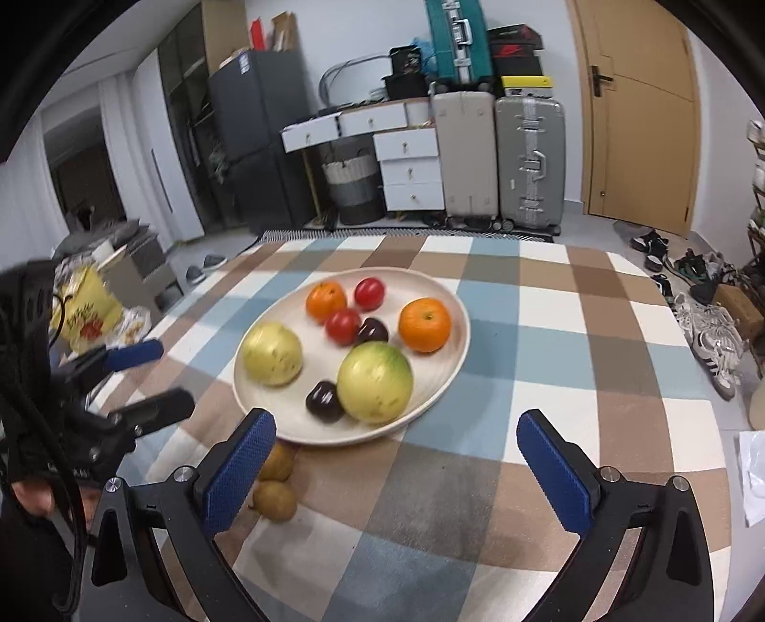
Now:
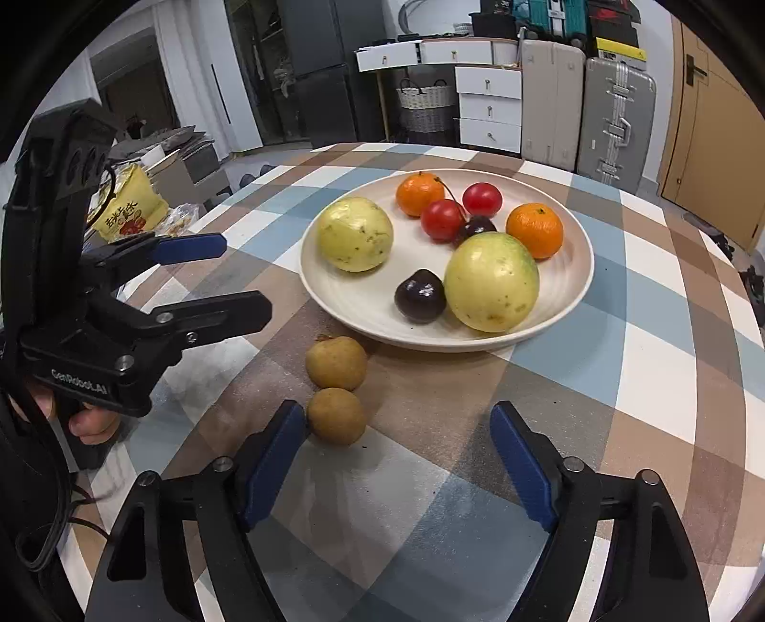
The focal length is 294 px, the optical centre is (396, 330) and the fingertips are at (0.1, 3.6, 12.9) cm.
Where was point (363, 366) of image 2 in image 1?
[289, 462]
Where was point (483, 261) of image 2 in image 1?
[358, 372]
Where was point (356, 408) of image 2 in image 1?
[288, 494]
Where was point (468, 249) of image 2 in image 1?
[350, 362]
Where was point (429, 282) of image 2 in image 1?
[329, 390]
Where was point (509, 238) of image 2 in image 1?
[380, 345]
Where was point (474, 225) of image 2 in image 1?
[368, 328]
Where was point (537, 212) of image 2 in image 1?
[418, 305]
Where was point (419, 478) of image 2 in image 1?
[341, 538]
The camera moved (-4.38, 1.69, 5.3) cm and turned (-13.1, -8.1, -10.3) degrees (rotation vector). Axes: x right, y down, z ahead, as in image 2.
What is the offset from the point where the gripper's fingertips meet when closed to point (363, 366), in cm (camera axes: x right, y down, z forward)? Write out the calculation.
In image 1: (289, 462)
Lens distortion: too large to triangulate
Depth by eye ≈ 16.1 cm
Right of the camera = (x - centre x) · depth / focal length = (363 - 396) · 16.1 / 294 = -1.8 cm
Down from the camera = (y - centre y) · depth / focal length = (366 - 330) · 16.1 / 294 = 2.0 cm
Offset = (right, down, depth) - fingertips = (-1.8, 2.0, 16.1) - (0.1, 3.6, 12.9) = (-1.9, -1.6, 3.2) cm
Is that point where the fingertips would close? no
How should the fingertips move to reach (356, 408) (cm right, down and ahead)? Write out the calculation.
In image 1: (288, 494)
Lens distortion: too large to triangulate
Depth by eye ≈ 13.7 cm
Right of the camera = (x - centre x) · depth / focal length = (356 - 396) · 13.7 / 294 = -1.9 cm
Down from the camera = (y - centre y) · depth / focal length = (408 - 330) · 13.7 / 294 = 3.6 cm
Offset = (right, down, depth) - fingertips = (-1.9, 3.6, 13.7) - (0.1, 3.6, 12.9) = (-2.0, 0.0, 0.8) cm
Is that point where the fingertips would close? maybe
